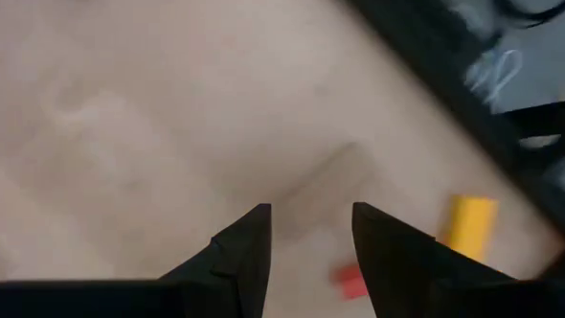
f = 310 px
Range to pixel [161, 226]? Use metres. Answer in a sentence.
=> The distance from the camera to pixel [161, 226] is 0.215 meters.
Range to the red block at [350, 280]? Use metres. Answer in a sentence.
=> The distance from the camera to the red block at [350, 280] is 0.220 meters.
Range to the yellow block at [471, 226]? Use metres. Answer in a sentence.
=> The distance from the camera to the yellow block at [471, 226] is 0.215 meters.
